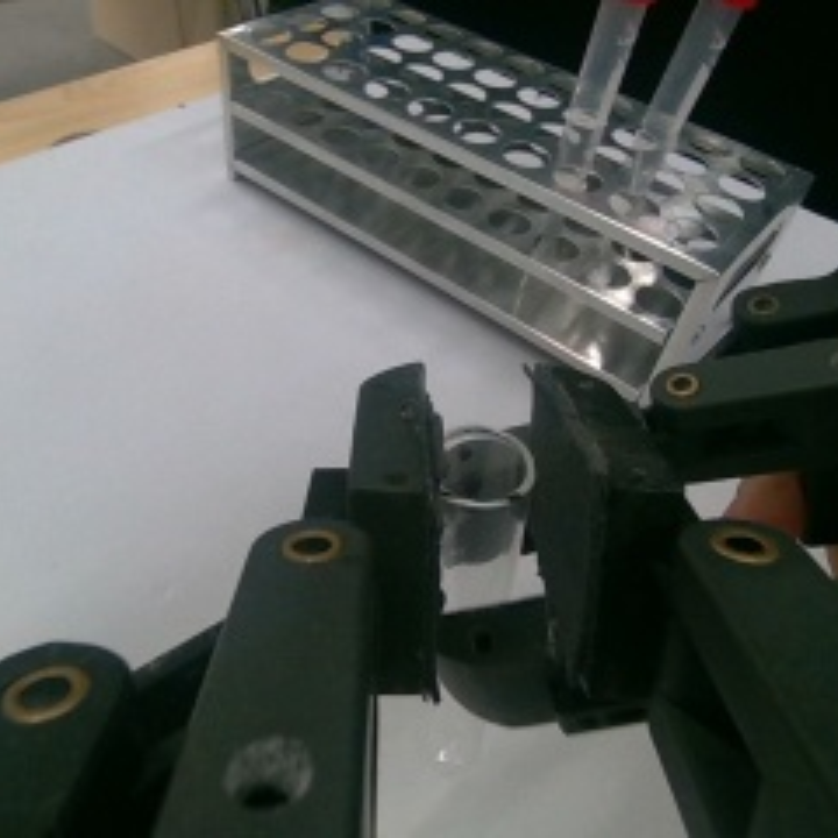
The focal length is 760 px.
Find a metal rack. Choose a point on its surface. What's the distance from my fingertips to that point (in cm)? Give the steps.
Where the fingertips would meet: pixel (468, 432), depth ~ 11.2 cm
Metal rack: pixel (392, 120), depth ~ 30.4 cm
Forward = object depth - fingertip depth = 30.4 - 11.2 = 19.2 cm
Right of the fingertips ~ -1.3 cm
Down from the fingertips ~ -12.2 cm
Total distance = sqrt(forward**2 + right**2 + down**2) = sqrt(19.2**2 + (-1.3)**2 + (-12.2)**2) = 22.8 cm
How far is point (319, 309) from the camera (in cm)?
32.7
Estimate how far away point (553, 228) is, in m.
0.299
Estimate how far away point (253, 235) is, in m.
0.359
